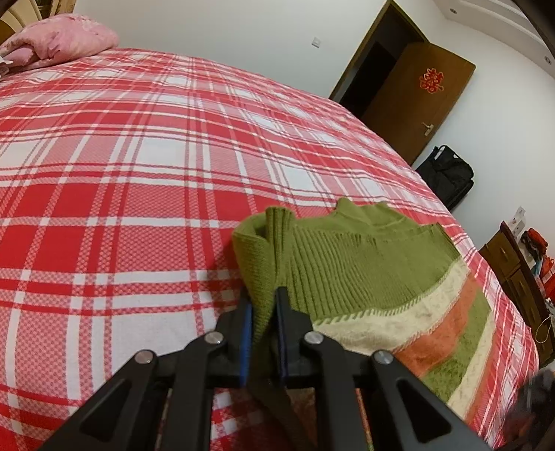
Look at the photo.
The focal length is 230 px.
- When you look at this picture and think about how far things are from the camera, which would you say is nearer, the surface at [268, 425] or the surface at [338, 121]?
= surface at [268, 425]
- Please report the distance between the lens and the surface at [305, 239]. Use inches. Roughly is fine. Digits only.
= 7
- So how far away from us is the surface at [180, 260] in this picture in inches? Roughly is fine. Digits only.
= 5
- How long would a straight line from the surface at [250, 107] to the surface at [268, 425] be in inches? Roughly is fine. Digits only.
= 18
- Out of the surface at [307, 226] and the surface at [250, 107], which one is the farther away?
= surface at [250, 107]
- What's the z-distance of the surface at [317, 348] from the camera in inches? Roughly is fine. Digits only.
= 3
